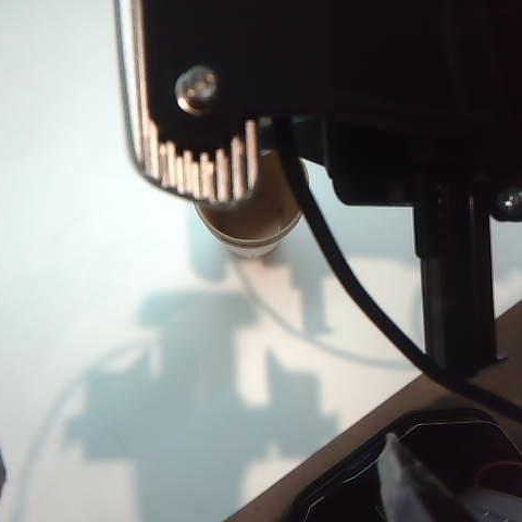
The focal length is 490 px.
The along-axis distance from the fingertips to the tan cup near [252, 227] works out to 30cm.
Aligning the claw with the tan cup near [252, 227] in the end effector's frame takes 2cm right and 9cm down.
